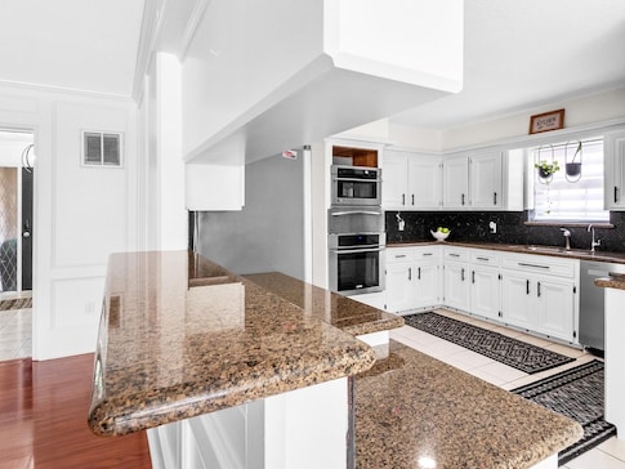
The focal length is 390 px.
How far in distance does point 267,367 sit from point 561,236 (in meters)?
4.82

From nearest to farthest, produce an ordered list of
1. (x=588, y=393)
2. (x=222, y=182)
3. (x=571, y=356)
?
1. (x=222, y=182)
2. (x=588, y=393)
3. (x=571, y=356)

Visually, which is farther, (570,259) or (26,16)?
(570,259)

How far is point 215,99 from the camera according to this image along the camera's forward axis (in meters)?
1.31

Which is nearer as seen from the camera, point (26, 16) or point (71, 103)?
point (26, 16)

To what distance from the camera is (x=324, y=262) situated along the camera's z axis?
346 centimetres

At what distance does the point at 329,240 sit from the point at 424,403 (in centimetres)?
282

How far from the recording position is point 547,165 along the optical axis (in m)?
4.21

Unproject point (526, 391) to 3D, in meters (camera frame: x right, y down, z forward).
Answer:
(1.56, 1.13, 2.79)

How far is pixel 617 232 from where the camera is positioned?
3756mm

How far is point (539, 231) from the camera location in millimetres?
4503

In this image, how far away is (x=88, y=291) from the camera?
3.85 m

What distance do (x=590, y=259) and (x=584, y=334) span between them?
0.70m

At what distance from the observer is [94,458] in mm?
2254

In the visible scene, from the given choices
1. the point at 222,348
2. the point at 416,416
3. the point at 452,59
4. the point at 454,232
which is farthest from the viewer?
the point at 454,232

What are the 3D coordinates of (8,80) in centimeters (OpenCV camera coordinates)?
(-260, -133, 341)

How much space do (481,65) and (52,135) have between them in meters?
3.85

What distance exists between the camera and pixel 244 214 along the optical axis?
2264 millimetres

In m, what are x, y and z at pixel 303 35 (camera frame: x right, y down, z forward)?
(-0.01, -0.35, 0.66)

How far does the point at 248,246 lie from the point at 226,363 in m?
1.89

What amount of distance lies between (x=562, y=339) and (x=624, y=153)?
6.10 ft

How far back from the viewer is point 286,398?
0.47 m

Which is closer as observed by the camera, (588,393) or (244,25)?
(244,25)
